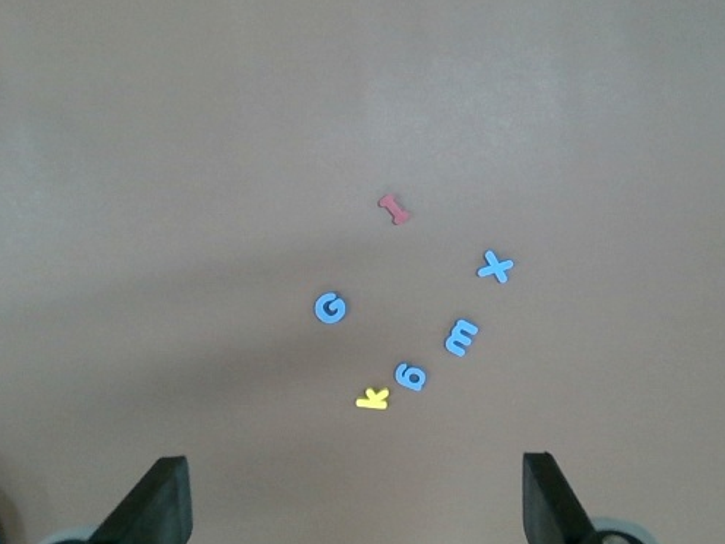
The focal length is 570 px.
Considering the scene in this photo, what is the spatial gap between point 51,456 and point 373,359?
0.37m

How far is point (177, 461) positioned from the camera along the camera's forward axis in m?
0.15

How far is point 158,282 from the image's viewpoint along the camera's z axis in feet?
2.00

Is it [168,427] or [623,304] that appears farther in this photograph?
[168,427]

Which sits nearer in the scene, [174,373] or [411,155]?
[411,155]

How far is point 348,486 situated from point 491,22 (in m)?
0.52

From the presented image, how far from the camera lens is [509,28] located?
0.55 m

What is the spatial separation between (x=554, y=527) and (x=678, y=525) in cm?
65.6

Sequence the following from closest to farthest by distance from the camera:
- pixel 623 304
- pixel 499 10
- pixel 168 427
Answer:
pixel 499 10, pixel 623 304, pixel 168 427

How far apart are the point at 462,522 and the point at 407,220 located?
0.35 m

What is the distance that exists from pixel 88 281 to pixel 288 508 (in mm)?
330

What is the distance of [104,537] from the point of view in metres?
0.12

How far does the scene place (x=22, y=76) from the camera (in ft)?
1.89

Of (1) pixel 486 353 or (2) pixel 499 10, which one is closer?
(2) pixel 499 10

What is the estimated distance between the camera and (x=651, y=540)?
2.094ft

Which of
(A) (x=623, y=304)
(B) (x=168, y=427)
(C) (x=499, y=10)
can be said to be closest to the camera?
(C) (x=499, y=10)

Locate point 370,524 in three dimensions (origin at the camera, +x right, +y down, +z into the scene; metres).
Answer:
(0.010, 0.286, 0.647)

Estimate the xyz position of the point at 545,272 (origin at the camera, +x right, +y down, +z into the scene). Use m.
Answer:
(0.195, 0.001, 0.592)

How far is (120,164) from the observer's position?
58.9 cm

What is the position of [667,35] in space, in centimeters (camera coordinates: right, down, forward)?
(30.7, -23.8, 54.4)

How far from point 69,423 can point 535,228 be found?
54.8cm

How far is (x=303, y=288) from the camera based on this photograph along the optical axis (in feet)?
1.98

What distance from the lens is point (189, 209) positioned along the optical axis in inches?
23.39
